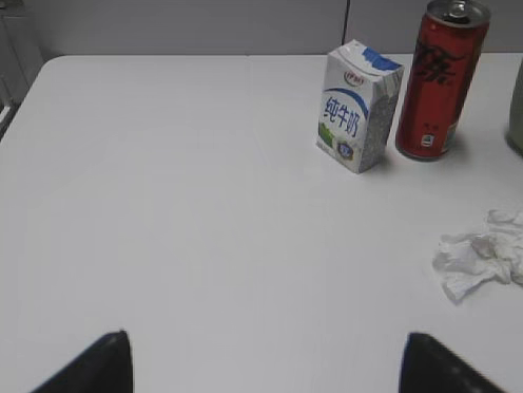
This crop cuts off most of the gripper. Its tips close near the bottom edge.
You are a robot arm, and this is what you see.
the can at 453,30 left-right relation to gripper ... right
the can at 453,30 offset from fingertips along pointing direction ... 36 centimeters
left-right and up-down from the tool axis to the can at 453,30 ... 16 centimeters right and 8 centimeters up
